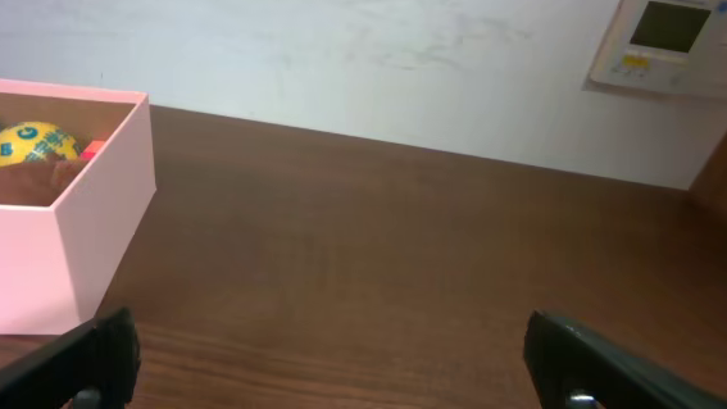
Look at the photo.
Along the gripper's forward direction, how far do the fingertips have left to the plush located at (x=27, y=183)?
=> 18.4 centimeters
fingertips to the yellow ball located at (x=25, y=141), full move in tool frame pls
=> 25.6 centimeters to the left, 4.3 centimeters down and 24.5 centimeters forward
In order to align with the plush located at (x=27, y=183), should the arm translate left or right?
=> left
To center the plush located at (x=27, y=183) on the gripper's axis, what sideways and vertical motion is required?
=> 21.5 centimeters to the left and 5.2 centimeters down
